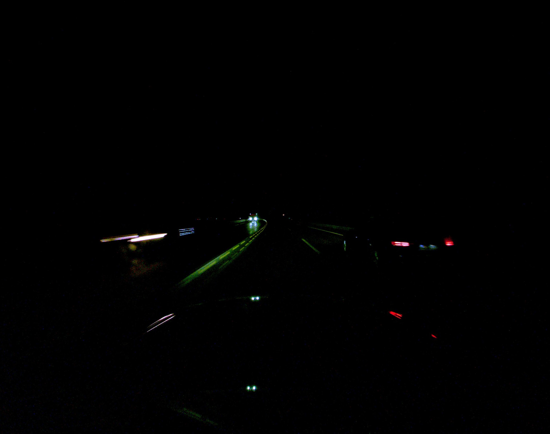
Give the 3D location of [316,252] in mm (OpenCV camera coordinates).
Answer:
(1626, 1546, 8785)

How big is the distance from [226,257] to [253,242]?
252 inches

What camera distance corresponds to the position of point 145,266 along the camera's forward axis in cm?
676

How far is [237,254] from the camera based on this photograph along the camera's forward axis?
7.93 meters

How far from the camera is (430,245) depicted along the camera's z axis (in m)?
4.26

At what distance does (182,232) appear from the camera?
38.3 feet

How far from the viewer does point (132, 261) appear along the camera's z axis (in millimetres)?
7614

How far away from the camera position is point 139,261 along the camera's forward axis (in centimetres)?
747

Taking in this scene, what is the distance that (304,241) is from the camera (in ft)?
41.7

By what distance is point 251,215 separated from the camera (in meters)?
75.1

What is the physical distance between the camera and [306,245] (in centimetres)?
1104

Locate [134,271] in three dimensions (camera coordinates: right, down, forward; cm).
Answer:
(-429, 162, 612)

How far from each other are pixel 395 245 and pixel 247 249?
6707 millimetres

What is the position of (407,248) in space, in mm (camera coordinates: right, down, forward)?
(2890, 727, 4641)

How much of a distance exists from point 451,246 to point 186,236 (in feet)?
39.6

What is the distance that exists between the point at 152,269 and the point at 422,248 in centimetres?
719
